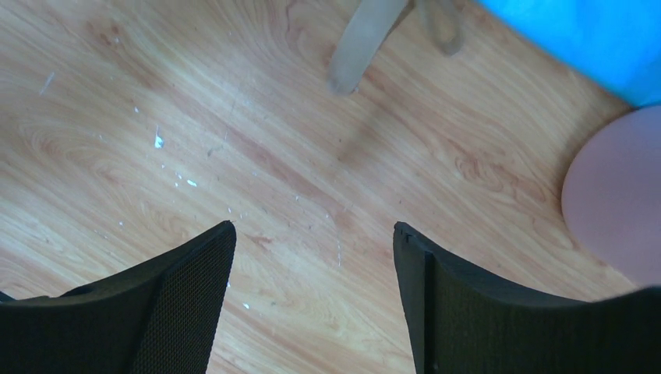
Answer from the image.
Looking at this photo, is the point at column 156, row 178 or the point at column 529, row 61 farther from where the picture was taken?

point at column 156, row 178

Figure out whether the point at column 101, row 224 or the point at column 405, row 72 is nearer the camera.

point at column 405, row 72

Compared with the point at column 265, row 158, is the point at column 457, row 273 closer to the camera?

yes

